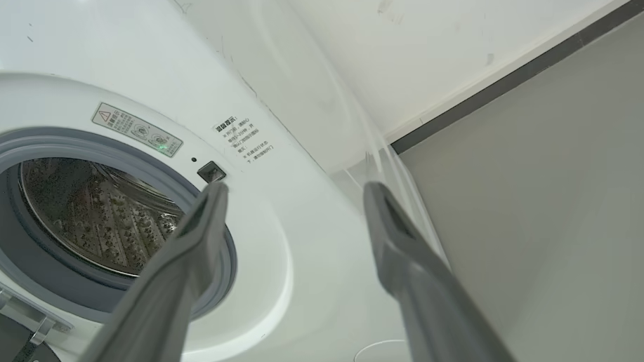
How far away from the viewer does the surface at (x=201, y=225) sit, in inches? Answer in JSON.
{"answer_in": 3.5}

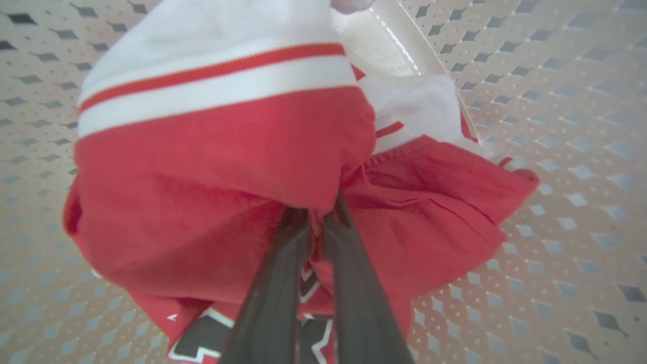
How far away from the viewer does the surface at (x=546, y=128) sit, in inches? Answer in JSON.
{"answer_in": 4.4}

